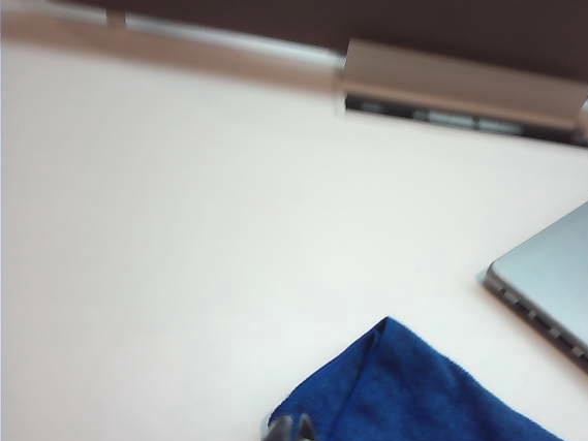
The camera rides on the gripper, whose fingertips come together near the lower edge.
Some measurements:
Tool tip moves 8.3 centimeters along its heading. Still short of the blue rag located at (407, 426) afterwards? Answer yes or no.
Yes.
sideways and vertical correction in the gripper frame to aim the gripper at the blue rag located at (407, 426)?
5.1 centimeters right; 16.0 centimeters down.
